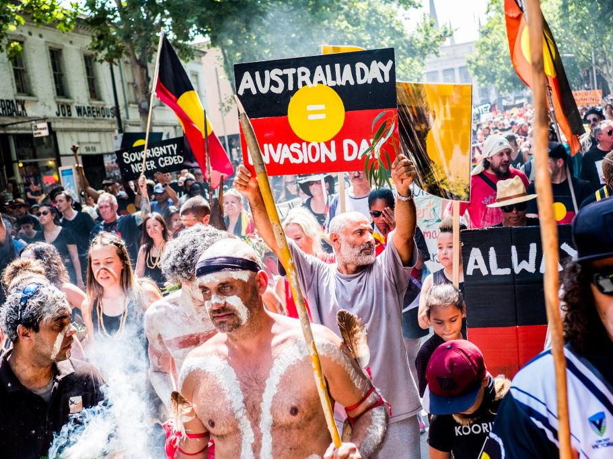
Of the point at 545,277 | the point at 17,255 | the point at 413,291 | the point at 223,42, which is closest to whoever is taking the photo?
the point at 545,277

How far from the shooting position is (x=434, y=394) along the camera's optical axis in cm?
321

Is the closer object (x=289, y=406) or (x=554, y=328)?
(x=554, y=328)

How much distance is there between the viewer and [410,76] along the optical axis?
158 feet

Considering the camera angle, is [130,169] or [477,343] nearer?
[477,343]

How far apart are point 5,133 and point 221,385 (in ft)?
71.5

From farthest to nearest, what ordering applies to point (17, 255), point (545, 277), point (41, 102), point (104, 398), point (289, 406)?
point (41, 102) > point (17, 255) > point (104, 398) > point (289, 406) > point (545, 277)

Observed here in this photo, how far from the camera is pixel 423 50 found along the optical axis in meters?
43.3

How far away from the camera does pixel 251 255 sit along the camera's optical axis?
9.97 feet

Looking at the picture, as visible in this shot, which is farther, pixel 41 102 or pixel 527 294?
pixel 41 102

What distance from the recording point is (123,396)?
3890 mm

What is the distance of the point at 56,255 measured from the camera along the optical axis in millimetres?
6254

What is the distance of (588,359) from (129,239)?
291 inches

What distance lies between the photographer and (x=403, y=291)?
13.3 feet

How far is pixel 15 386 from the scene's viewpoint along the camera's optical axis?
132 inches

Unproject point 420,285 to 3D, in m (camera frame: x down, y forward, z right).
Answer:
(0.45, 5.64, 0.90)

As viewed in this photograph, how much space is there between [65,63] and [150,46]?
8308 mm

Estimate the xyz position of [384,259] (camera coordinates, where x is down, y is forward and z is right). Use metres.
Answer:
(0.17, 4.05, 0.44)

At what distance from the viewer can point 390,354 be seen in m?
3.94

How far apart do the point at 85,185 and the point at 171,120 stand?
24446mm

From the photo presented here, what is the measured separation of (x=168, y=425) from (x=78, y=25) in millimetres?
26536

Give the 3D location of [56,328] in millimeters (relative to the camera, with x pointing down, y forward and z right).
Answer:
(477, 3466, -1208)

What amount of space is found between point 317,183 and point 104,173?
68.9 feet
